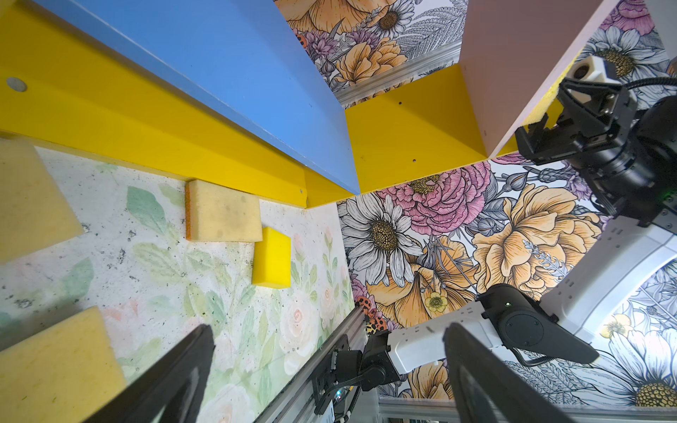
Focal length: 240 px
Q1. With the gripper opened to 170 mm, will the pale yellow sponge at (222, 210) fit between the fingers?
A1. yes

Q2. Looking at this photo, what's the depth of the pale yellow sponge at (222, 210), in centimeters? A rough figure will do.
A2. 31 cm

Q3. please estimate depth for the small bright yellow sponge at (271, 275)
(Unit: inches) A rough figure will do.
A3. 15 in

